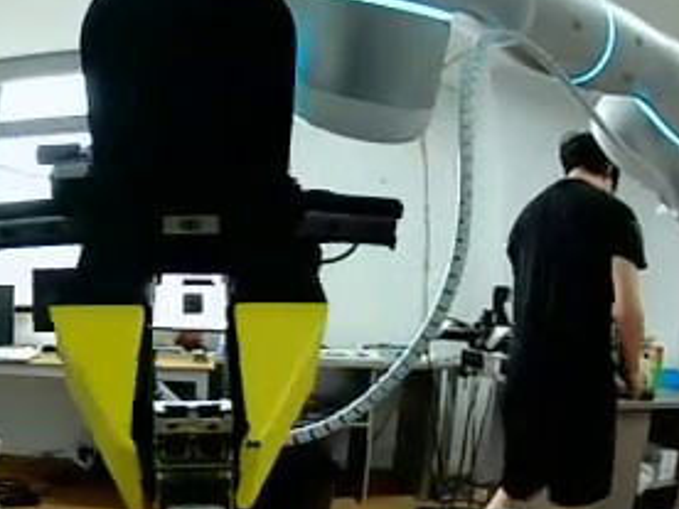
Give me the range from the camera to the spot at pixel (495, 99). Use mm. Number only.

3129

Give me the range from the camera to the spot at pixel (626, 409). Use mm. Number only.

1718

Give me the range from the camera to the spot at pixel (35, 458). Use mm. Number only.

2458

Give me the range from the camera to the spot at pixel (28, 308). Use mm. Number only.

2742

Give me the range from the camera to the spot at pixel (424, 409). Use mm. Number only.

2753

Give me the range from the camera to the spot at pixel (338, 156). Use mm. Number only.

3095

